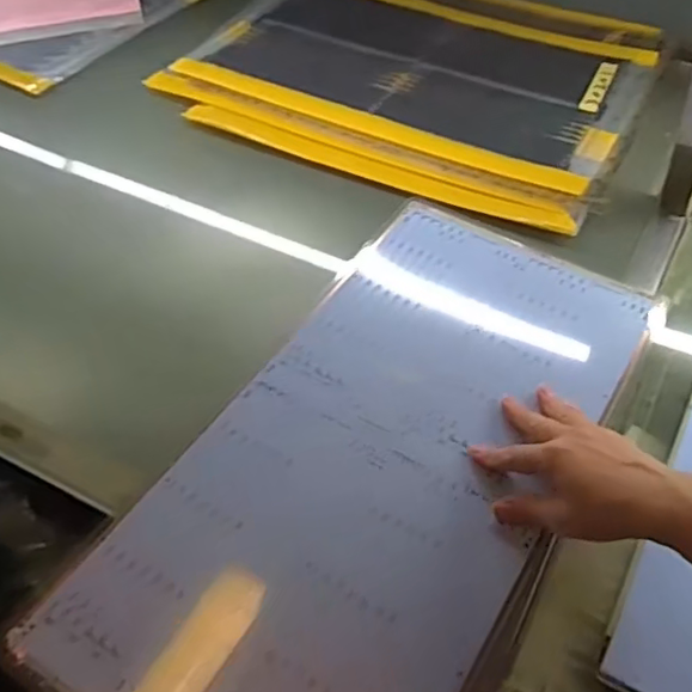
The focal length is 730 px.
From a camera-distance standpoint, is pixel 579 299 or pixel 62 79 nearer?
pixel 579 299

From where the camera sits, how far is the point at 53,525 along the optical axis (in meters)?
0.656

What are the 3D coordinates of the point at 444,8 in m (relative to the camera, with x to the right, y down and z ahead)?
(0.138, -0.471, 0.978)

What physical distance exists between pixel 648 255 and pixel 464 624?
1.276ft

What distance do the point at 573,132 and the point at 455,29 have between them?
277 mm

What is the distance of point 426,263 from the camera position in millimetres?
692

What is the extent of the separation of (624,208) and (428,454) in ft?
1.141

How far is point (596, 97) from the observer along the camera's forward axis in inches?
32.47

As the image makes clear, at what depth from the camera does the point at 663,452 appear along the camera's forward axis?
1.758 feet

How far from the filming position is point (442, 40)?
37.69 inches

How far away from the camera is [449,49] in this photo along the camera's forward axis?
0.947 m

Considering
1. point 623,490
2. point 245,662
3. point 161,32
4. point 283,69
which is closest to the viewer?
point 623,490

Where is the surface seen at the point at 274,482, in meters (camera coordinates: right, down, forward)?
(-0.048, 0.098, 0.557)

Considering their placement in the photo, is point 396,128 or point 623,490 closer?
point 623,490

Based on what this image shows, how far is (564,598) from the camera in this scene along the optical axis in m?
0.486

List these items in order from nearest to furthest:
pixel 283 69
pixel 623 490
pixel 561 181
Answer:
pixel 623 490 < pixel 561 181 < pixel 283 69

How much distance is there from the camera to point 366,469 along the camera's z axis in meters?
0.556

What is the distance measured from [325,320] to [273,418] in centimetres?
11.0

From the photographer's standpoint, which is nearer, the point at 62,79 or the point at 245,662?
the point at 245,662

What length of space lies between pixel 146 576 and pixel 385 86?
1.992 ft

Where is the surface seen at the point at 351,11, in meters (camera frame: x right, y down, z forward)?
(0.012, -0.474, 1.012)

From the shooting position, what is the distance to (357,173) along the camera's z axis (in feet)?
2.572

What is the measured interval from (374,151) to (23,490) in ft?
1.507
